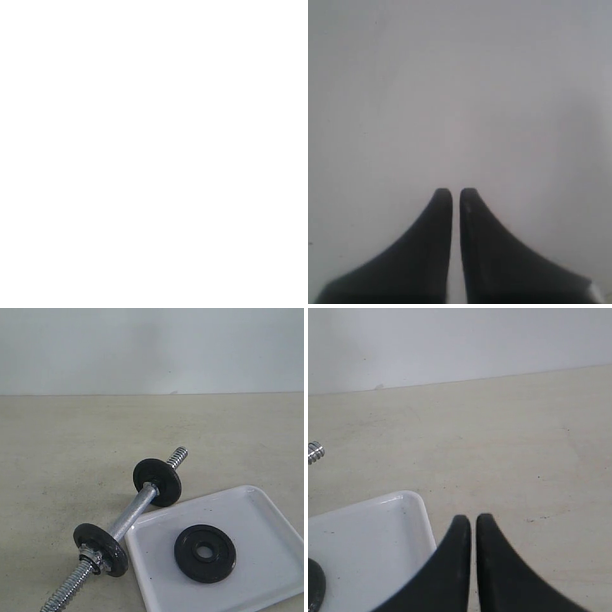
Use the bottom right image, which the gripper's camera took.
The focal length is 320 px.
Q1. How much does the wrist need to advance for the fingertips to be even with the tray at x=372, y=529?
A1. 0.208 m.

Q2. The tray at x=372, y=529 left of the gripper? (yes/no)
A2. Yes.

